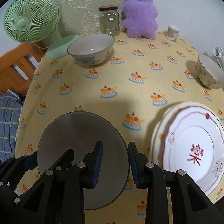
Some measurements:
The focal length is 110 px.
Question: Which is further off, the spot at [158, 53] or the spot at [204, 98]?
A: the spot at [158, 53] B: the spot at [204, 98]
Answer: A

Question: what depth is the large patterned bowl seen at [91, 49] at
A: 23.9 inches B: 10.9 inches
Answer: B

Question: Please estimate how far the large patterned bowl seen at [91, 49] lies from the spot at [32, 93].
A: 17.4 inches B: 9.0 inches C: 4.6 inches D: 2.4 inches
Answer: B

Question: What's the range from the camera to the spot at [30, 92]?
A: 20.7 inches B: 10.6 inches
Answer: B

Question: Need depth of the spot at [102, 200] from the camera.
A: 2.2 inches B: 3.4 inches
Answer: B

